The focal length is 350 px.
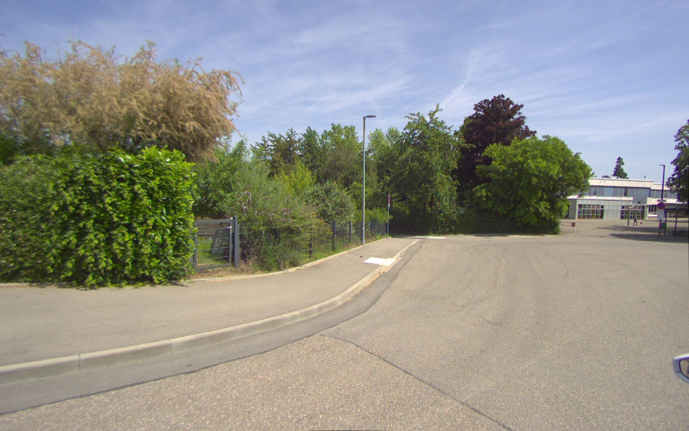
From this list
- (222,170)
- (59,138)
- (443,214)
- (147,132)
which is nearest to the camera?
(59,138)

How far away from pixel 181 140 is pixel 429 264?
7914mm

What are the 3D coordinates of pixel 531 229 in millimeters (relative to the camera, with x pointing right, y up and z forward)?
(18098, -1063, 34706)

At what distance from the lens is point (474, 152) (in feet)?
149

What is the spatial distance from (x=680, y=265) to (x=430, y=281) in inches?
365

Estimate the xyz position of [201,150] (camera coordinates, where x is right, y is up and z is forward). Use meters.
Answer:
(-3.63, 1.61, 8.79)

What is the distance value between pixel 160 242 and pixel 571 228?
1510 inches

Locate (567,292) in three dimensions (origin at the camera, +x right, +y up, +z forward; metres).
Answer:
(4.58, -1.48, 7.34)

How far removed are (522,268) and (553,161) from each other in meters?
25.4

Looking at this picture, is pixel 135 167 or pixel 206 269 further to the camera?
pixel 206 269

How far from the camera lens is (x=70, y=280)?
5.68m

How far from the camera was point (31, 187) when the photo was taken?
540 centimetres

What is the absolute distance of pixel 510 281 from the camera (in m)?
8.45

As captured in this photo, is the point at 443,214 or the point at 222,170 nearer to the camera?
the point at 222,170

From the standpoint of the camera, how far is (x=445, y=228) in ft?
112

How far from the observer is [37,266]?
560 centimetres

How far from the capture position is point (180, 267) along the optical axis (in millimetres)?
6820

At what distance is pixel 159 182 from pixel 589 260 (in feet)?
45.2

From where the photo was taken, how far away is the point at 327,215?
16039 mm

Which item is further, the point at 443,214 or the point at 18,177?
the point at 443,214

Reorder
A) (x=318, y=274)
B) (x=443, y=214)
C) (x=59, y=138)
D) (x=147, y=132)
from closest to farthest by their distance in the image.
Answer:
(x=59, y=138) → (x=147, y=132) → (x=318, y=274) → (x=443, y=214)

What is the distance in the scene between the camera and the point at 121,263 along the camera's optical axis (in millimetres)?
6061

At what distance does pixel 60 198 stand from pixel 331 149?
4616 centimetres
